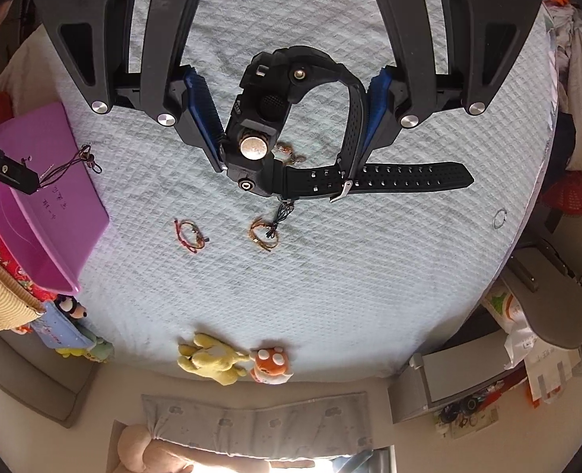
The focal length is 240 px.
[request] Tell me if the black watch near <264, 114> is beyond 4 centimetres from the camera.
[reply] Yes
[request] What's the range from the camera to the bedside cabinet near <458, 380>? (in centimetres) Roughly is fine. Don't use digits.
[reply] Fifty-seven centimetres
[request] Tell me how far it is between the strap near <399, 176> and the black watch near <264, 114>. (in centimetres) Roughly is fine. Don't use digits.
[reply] Eight centimetres
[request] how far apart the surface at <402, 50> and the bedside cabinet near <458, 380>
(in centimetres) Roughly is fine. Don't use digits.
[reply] Ninety-three centimetres
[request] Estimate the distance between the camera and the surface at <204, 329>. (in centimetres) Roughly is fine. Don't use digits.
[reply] Sixty-nine centimetres
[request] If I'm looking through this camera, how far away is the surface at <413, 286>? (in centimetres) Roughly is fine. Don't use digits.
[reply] Fifty-four centimetres
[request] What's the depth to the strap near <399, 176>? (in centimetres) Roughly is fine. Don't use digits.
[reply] Eleven centimetres
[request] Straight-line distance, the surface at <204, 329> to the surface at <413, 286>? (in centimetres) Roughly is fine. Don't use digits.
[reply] Sixty-one centimetres
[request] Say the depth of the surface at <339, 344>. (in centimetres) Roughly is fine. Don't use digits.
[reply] Seventy-two centimetres
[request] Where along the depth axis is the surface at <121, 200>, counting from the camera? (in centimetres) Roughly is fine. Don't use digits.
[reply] Thirty-nine centimetres
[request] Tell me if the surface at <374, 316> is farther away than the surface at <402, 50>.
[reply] Yes
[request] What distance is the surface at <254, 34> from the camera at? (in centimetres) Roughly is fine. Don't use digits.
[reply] Twenty-three centimetres
